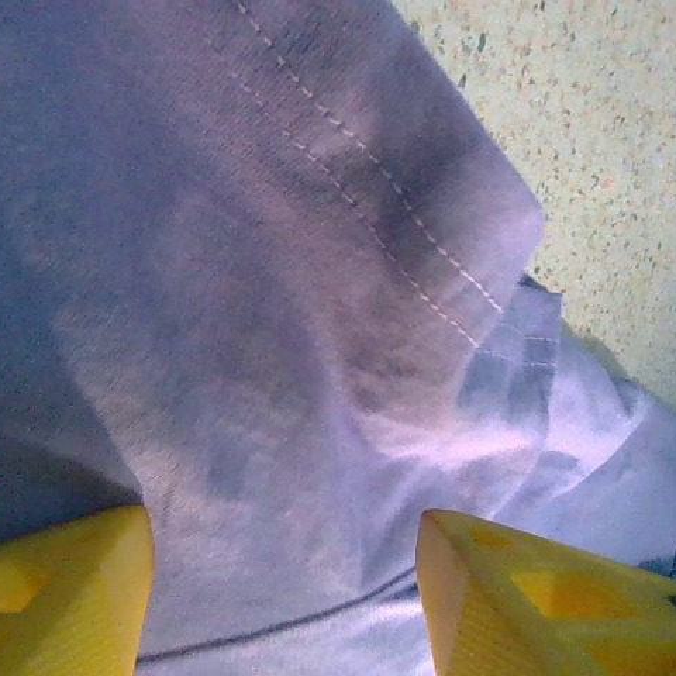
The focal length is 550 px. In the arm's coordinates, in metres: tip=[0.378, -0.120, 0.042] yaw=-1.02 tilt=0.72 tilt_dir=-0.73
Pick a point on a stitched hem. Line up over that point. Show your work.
Stitched hem: at (389, 197)
Where the gripper would land: (222, 492)
Gap right in the image ≈ 0.043 m
Gap up in the image ≈ 0.055 m
Image right, in the arm's axes = (cos(yaw), sin(yaw)) = (cos(-1.02), sin(-1.02)) = (0.523, -0.852)
Image up, in the arm's axes = (-sin(yaw), cos(yaw)) = (0.852, 0.523)
Move = gap right × image right + gap up × image up = 0.043 × (0.523, -0.852) + 0.055 × (0.852, 0.523) = (0.069, -0.008) m
Goal = tip + move = (0.378, -0.120) + (0.069, -0.008) = (0.447, -0.128) m
Length of the move = √(0.069² + (-0.008)²) = 0.069 m
Lined up to begin with (within 0.02 m)? 0.069 ≥ 0.02, so no
